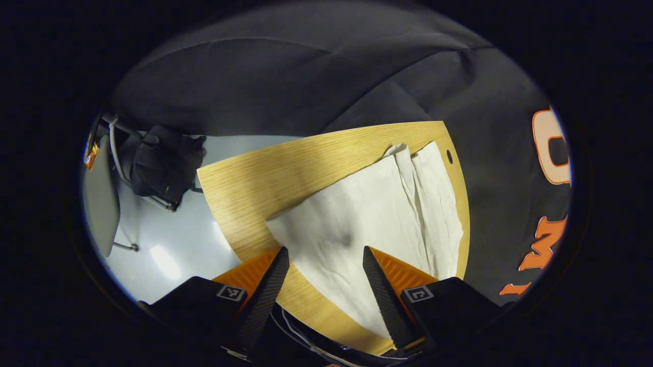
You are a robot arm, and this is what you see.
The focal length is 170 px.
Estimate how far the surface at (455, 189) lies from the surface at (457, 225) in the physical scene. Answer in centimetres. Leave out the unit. 13.2
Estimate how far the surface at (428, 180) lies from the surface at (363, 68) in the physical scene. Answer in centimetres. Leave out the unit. 40.4
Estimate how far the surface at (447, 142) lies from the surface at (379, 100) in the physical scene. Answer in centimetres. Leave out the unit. 30.1
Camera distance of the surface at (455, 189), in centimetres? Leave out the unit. 40.4
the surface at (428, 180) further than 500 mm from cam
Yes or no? no
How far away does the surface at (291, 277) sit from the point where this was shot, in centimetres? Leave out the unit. 14.0
